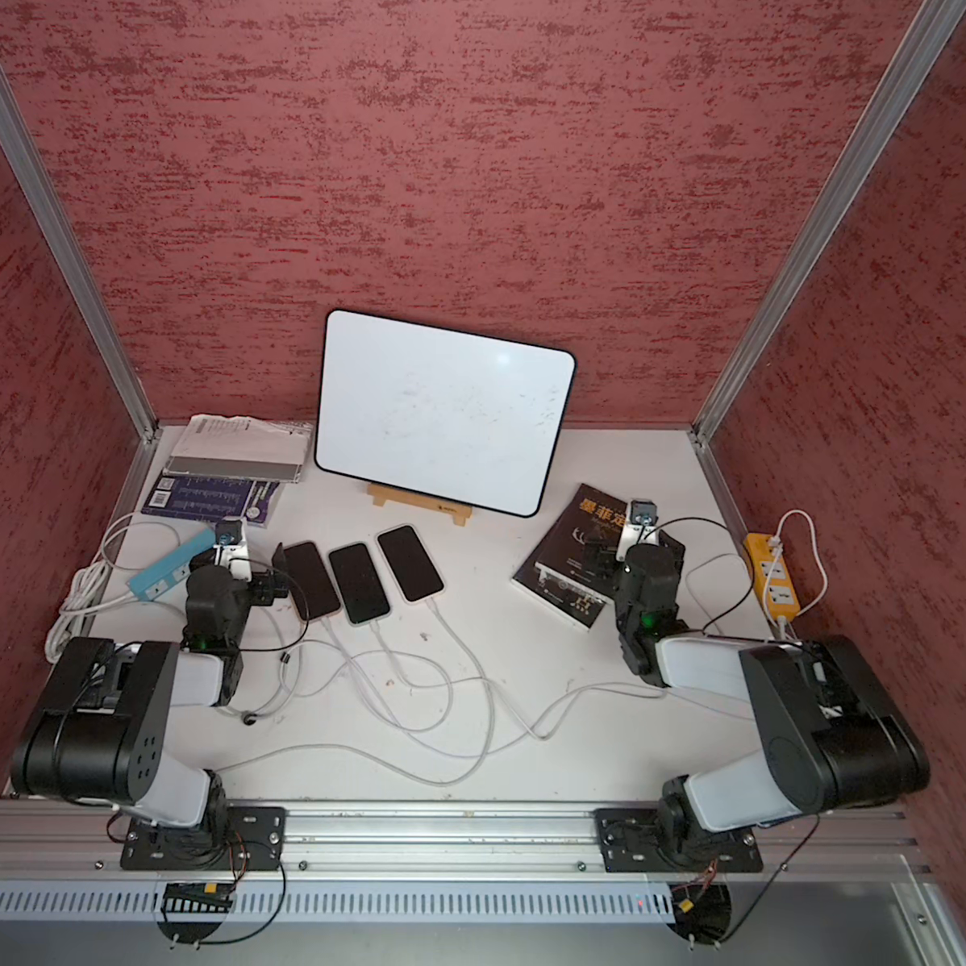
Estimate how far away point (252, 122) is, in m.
0.817
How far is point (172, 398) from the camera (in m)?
1.226
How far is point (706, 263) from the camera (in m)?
0.984
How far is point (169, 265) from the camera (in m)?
0.988
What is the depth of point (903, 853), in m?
0.746
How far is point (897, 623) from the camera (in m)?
0.790
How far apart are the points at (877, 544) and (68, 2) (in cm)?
128.2
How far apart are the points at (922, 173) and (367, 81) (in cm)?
73.7
